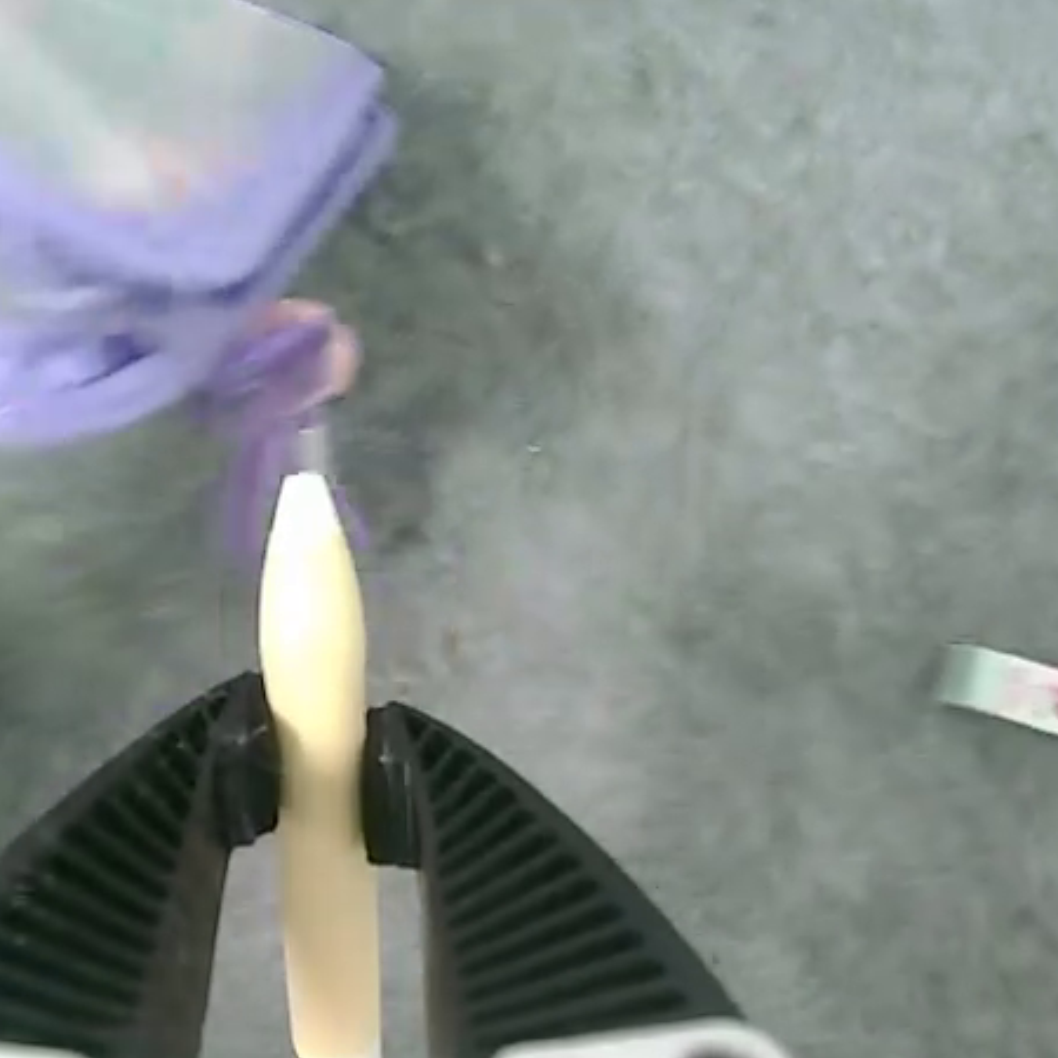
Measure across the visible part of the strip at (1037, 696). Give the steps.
Physical span: about 1.8 cm
Endpoints: (1028, 727), (1047, 664)
Span in the image = sqrt((1047 - 1028)^2 + (727 - 664)^2) = 66 px
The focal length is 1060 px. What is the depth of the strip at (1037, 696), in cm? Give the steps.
Depth = focal length * physical span / span in the image = 1060 * 1.8 / 66 = 28.9 cm
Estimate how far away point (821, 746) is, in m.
0.289
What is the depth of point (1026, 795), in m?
0.290
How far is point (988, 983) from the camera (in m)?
0.288
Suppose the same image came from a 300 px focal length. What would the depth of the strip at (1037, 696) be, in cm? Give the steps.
Depth = focal length * physical span / span in the image = 300 * 1.8 / 66 = 8.2 cm
